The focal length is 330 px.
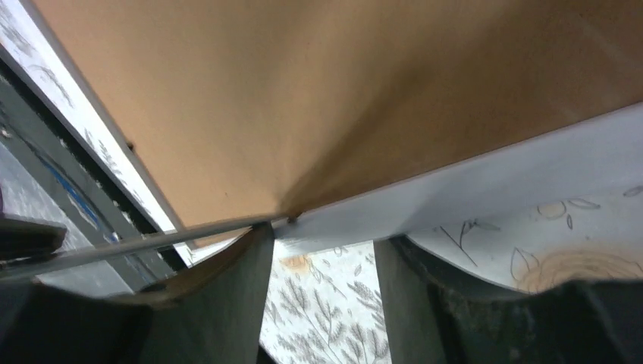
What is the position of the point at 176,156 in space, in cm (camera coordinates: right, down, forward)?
(-9.2, -1.8, 20.3)

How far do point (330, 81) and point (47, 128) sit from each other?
30.5 cm

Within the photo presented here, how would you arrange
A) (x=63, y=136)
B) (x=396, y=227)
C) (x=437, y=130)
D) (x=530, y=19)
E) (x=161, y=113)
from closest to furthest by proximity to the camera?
1. (x=530, y=19)
2. (x=437, y=130)
3. (x=396, y=227)
4. (x=161, y=113)
5. (x=63, y=136)

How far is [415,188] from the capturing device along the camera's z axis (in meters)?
0.13

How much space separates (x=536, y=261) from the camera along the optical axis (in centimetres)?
12.2

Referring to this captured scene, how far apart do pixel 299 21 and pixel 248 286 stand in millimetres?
97

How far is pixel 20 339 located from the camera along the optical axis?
3.1cm

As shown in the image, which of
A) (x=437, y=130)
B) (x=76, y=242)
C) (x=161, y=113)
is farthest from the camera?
(x=76, y=242)

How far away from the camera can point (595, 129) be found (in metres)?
0.09

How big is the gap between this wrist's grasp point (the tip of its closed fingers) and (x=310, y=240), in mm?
26

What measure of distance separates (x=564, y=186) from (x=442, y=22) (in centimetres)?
6.5

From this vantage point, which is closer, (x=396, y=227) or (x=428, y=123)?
(x=428, y=123)

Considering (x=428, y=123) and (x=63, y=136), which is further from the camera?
(x=63, y=136)

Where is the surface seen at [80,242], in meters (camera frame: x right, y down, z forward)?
(-0.292, 0.068, 0.389)

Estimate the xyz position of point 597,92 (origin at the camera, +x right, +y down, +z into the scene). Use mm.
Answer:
(74, -25, 88)

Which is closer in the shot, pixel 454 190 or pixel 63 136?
pixel 454 190

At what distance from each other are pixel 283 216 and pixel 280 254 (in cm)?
3.4

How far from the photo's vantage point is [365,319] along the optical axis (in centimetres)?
18.8

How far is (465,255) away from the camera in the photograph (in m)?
0.14

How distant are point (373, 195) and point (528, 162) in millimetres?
57

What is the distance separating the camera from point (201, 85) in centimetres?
16.4

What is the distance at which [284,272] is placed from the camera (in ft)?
0.68

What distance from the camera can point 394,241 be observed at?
0.11 meters

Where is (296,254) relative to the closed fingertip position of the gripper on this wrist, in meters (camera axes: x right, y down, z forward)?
(-0.015, 0.021, 0.039)

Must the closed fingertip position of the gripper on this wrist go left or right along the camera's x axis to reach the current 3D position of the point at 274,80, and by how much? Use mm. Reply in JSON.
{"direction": "left", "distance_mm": 21}

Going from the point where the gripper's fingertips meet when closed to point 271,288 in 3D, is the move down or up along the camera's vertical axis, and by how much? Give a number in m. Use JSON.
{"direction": "down", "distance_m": 0.052}

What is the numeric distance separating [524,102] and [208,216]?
18.6cm
